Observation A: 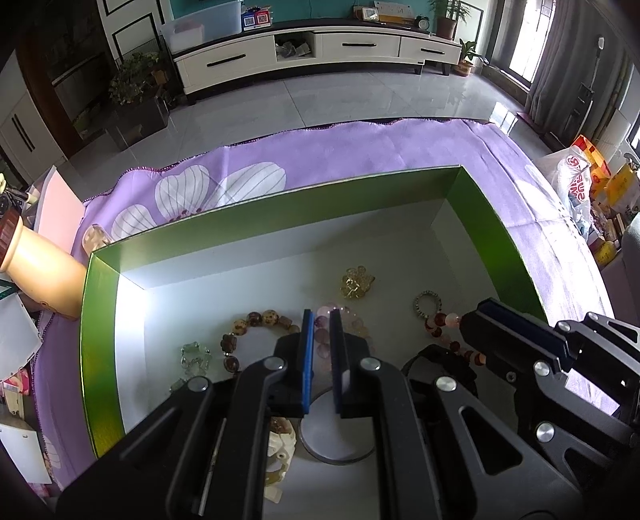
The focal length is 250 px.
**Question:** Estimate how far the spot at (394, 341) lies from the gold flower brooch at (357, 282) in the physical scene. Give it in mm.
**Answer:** 50

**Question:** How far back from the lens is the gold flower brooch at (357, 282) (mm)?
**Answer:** 173

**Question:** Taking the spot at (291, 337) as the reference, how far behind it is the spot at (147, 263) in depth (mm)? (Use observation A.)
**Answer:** 49

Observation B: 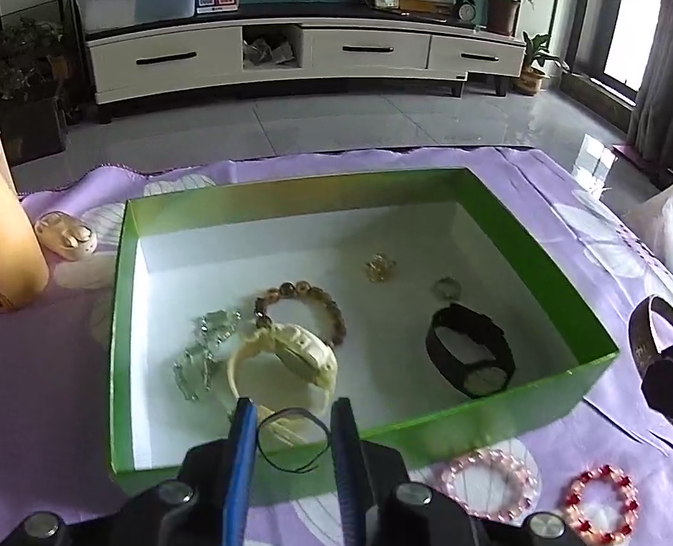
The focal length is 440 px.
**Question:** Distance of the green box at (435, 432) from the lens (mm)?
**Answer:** 197

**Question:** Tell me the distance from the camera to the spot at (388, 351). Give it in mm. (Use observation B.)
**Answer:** 296

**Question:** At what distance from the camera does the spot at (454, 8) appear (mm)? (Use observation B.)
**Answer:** 1884

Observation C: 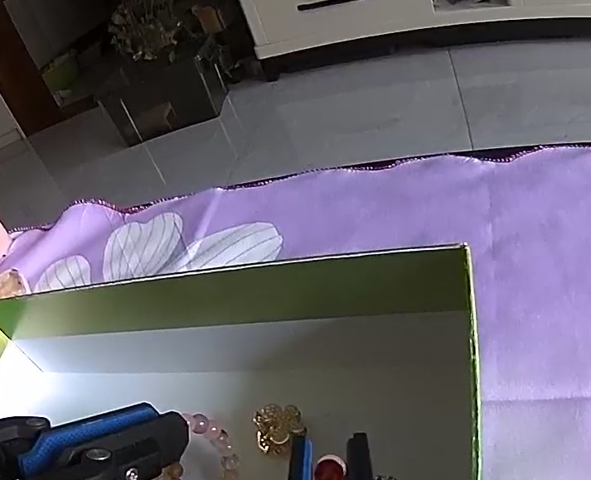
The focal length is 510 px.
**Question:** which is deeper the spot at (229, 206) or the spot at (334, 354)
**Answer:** spot at (229, 206)

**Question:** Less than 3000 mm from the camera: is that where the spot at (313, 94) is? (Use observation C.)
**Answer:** yes

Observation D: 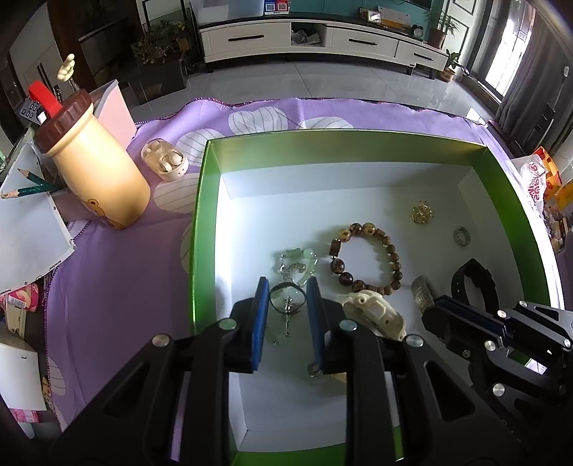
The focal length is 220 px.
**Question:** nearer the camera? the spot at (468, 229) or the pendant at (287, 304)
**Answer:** pendant at (287, 304)

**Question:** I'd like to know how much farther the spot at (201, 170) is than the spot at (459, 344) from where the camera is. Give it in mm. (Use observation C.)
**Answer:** 1218

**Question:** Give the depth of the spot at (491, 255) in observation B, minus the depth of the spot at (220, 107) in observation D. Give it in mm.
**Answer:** 73

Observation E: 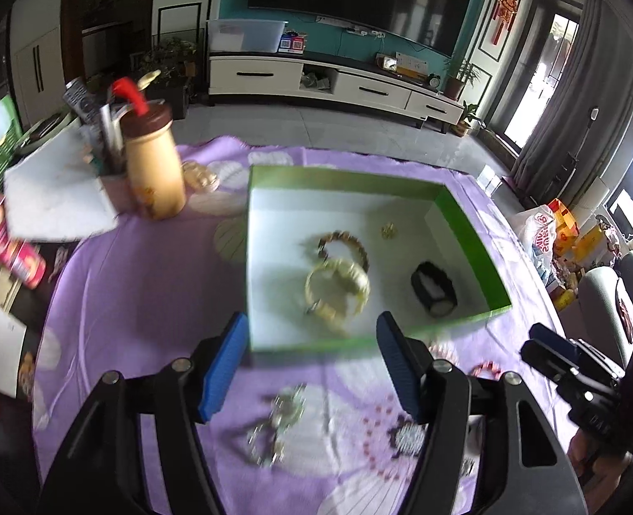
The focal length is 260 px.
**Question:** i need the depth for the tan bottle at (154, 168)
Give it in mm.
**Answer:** 232

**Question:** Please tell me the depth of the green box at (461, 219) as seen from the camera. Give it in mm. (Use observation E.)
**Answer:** 306

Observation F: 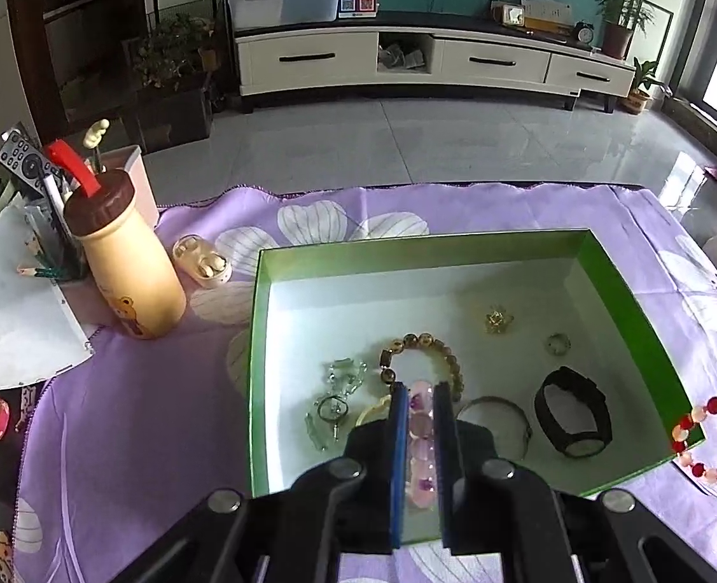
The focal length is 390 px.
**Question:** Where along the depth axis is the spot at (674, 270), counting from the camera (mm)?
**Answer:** 358

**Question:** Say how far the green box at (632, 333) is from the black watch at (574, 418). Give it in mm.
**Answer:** 81

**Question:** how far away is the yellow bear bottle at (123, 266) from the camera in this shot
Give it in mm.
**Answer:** 263

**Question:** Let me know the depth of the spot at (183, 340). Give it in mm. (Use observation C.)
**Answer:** 244

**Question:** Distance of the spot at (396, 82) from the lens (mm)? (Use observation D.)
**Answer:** 1242

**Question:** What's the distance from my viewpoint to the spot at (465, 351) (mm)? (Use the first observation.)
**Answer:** 143

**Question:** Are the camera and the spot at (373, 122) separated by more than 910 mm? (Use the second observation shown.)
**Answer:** yes

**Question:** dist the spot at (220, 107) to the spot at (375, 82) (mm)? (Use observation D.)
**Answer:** 1435

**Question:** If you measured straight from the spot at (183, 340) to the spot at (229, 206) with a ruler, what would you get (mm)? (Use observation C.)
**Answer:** 154

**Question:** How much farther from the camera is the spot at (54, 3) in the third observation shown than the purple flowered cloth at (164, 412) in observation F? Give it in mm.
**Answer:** 2456

